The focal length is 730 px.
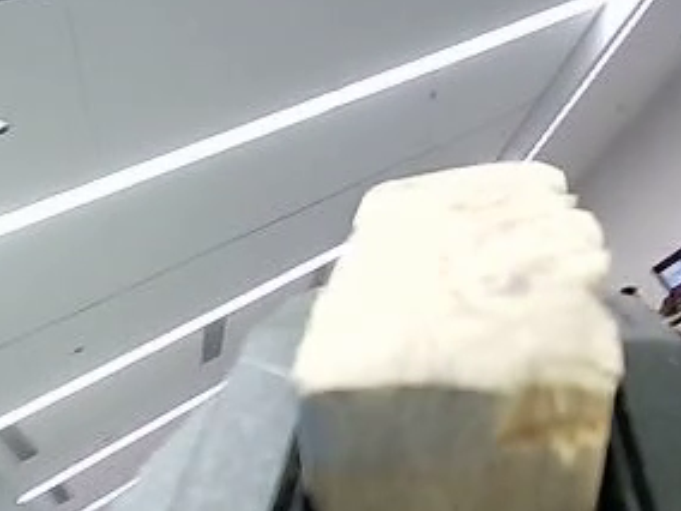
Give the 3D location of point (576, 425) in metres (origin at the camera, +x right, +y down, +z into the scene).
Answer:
(0.019, 0.014, 0.057)

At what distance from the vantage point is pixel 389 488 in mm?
63

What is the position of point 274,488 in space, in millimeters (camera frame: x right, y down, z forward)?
(-5, 19, 62)

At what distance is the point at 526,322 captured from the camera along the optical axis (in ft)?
0.20

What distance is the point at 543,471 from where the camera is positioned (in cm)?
5.9

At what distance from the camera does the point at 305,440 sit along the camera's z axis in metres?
0.06

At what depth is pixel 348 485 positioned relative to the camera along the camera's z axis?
0.209 feet

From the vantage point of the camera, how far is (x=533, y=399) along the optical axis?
0.06 meters

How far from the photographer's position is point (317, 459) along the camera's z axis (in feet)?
0.21

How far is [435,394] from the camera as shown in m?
0.06

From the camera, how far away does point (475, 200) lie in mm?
83
